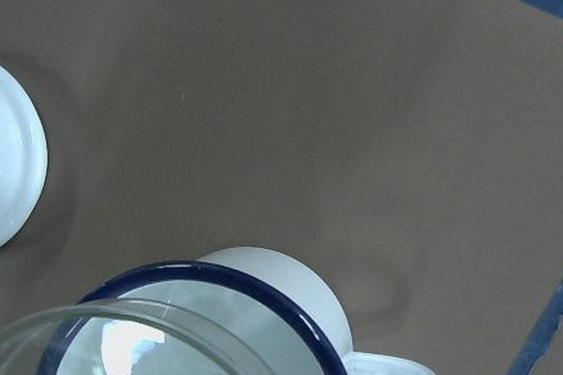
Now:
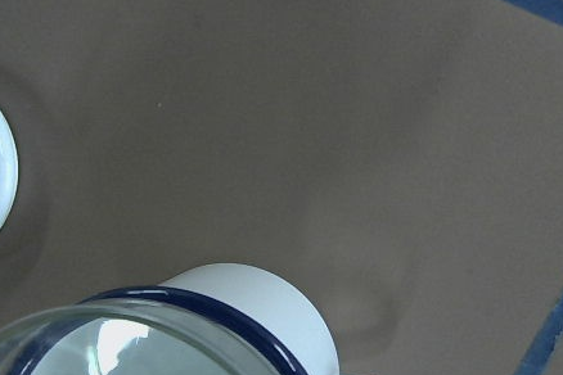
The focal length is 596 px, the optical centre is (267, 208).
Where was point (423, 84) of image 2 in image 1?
[434, 76]
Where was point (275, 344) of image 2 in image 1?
[299, 314]
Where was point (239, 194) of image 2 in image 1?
[258, 181]
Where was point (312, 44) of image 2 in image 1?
[329, 38]
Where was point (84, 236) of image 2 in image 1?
[109, 222]
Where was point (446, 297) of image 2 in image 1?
[455, 279]
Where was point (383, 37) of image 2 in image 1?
[396, 32]
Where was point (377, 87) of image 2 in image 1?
[390, 79]
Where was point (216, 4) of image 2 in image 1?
[237, 0]
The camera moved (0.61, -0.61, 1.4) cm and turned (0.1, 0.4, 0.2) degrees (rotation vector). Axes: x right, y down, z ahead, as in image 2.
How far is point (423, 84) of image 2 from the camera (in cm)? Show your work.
Same point in image 1: (434, 76)
Lens distortion: small
With the camera's turn undone = (434, 76) rotated by (-0.1, -0.4, -0.2) degrees = (429, 77)
Disparity in y = 77 − 84 = -7 px, too small to triangulate
Depth ≈ 25.3 cm
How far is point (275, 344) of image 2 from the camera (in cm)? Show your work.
Same point in image 1: (299, 314)
Lens distortion: small
With the camera's turn undone = (299, 314) rotated by (-0.1, -0.4, -0.2) degrees = (295, 315)
Disparity in y = 315 − 344 = -29 px
Pixels from centre = 315 − 208 = 107 px
Depth = (focal length × move down − pixels from centre × move ahead) ÷ disparity = (596 × (-0.61) − 107 × 1.4) ÷ (-29) = (-363.56 − 149.8) ÷ (-29) = -513.36 ÷ (-29) = 17.7 cm
